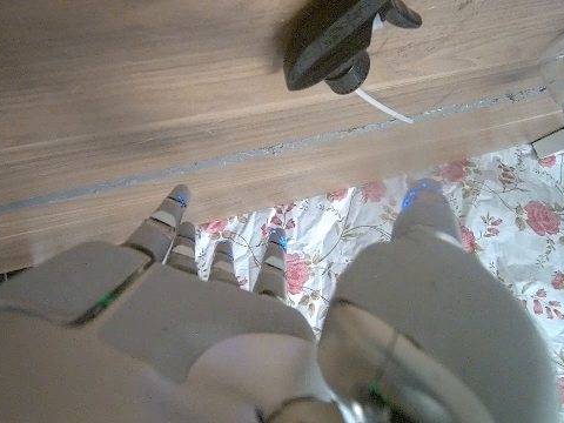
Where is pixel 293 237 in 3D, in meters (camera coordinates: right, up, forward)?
(0.021, -0.053, 0.561)

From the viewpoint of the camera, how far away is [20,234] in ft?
1.01

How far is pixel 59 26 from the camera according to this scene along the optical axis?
122 mm

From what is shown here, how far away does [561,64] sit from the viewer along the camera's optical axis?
31.9 cm

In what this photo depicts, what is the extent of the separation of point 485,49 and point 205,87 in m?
0.26

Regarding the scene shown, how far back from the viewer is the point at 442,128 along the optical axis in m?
0.44

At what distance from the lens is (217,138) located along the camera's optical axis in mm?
255

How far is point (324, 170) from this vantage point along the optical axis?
0.45 metres

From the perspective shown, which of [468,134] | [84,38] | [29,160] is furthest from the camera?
[468,134]

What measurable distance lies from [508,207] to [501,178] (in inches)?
3.28

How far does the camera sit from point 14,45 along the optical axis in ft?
0.40

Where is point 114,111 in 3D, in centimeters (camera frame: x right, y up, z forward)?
(-12.1, 6.7, 18.1)

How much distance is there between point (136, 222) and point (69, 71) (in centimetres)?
28.9

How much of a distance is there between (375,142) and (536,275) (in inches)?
19.13

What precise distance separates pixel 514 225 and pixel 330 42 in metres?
0.68

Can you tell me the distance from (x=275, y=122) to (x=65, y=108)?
17.1cm

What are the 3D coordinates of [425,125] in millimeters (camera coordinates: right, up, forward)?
(203, 113, 398)

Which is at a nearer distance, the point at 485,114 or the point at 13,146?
the point at 13,146

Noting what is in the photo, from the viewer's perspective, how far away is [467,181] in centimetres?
66.3

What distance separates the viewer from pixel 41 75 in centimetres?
14.0

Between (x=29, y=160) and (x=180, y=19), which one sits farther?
(x=29, y=160)

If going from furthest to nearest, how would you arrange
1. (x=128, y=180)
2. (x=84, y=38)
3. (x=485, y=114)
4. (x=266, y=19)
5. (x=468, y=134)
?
(x=468, y=134), (x=485, y=114), (x=128, y=180), (x=266, y=19), (x=84, y=38)

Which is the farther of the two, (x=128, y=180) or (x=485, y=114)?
(x=485, y=114)
